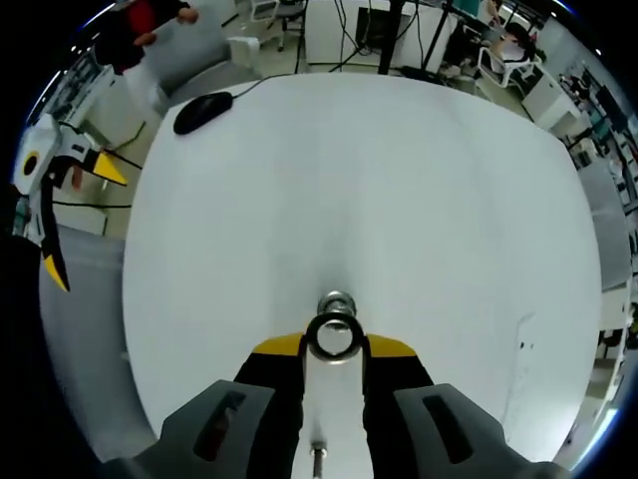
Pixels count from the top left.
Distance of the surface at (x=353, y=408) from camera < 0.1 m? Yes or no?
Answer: no
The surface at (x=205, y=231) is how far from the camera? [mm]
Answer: 216 mm
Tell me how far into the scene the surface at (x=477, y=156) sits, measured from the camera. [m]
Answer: 0.250 m
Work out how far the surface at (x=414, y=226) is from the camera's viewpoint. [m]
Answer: 0.220 m
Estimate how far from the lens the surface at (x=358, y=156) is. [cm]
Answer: 24.0 cm
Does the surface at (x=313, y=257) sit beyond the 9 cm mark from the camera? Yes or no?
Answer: yes
